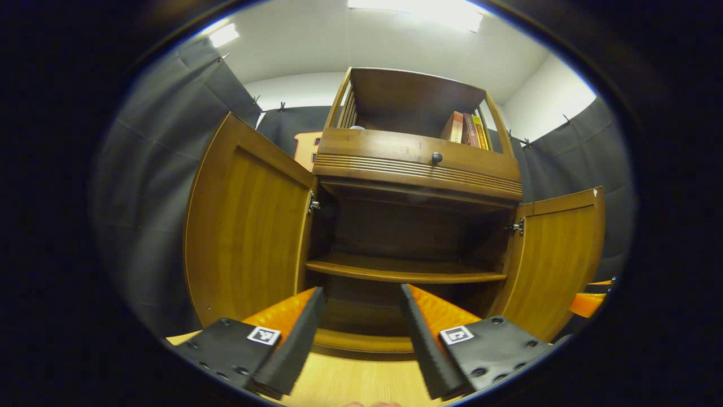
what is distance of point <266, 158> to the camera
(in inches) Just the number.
8.8

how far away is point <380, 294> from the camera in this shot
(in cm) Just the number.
70.3

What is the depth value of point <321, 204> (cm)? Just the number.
47.4

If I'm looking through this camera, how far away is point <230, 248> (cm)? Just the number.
17.7

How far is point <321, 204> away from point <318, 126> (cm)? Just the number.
80.4

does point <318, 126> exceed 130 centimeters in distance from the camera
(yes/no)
No.

